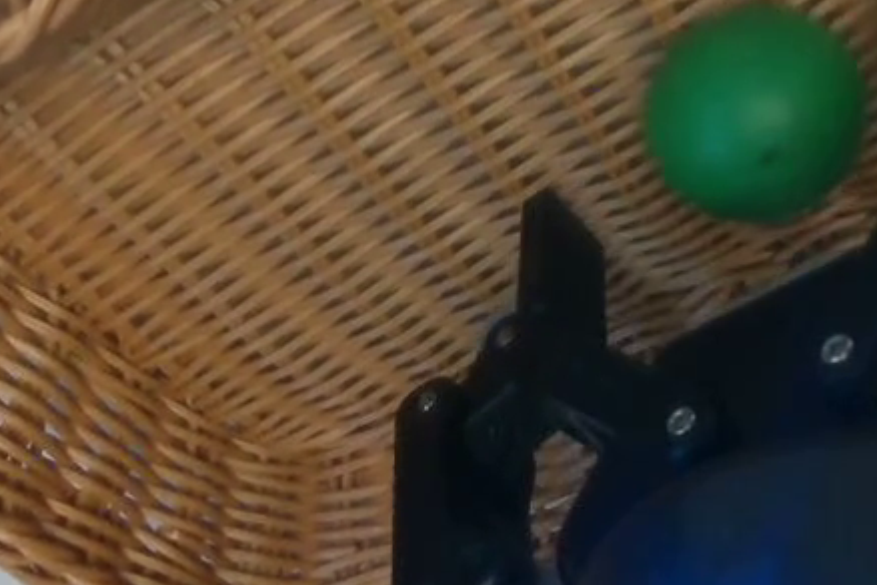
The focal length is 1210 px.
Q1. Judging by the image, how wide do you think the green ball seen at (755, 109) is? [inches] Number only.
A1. 1.7

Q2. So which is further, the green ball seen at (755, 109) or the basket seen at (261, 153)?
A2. basket

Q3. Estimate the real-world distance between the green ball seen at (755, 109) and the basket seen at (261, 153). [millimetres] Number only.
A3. 113

